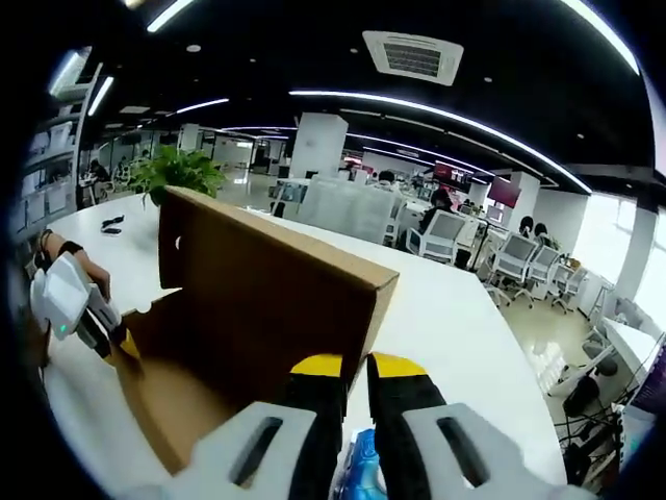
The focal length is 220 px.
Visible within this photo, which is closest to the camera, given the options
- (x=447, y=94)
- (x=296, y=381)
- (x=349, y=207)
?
(x=296, y=381)

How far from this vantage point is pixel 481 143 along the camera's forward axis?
394.4 cm

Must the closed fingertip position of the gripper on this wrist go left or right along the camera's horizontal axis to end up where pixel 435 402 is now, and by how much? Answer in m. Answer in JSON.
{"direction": "right", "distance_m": 0.020}

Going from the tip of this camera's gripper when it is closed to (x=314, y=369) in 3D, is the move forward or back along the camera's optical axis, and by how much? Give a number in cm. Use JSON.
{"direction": "back", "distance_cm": 4.0}

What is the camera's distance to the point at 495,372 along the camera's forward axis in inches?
13.68

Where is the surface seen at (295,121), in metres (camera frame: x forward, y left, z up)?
(4.770, 1.383, 3.431)

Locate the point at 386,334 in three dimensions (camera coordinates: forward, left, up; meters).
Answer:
(0.433, -0.079, -0.167)

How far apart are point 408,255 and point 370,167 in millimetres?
4539

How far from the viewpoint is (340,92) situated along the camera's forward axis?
127.34 inches

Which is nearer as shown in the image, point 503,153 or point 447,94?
point 447,94

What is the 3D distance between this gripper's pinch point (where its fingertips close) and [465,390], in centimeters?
33.4

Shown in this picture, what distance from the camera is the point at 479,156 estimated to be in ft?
15.493

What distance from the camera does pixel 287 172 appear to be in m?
5.237

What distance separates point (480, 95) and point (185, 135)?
7214 millimetres

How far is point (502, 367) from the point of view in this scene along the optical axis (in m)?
0.363

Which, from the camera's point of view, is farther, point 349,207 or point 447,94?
point 447,94

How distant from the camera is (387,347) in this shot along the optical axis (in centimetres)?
39.9

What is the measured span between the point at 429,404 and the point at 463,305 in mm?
648

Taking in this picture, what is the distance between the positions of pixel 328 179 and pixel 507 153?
200.64 inches

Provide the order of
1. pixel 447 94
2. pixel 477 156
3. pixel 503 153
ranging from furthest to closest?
pixel 477 156 → pixel 503 153 → pixel 447 94

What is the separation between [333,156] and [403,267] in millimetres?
5179

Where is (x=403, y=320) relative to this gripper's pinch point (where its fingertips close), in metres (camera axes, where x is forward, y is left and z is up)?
(0.365, -0.117, -0.099)

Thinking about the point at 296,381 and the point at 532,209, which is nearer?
the point at 296,381

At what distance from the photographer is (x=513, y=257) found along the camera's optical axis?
211.5 centimetres

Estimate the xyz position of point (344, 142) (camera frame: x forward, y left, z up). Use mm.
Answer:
(5081, 99, 2873)

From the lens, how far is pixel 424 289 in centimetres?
66.4

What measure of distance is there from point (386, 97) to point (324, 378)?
4204mm
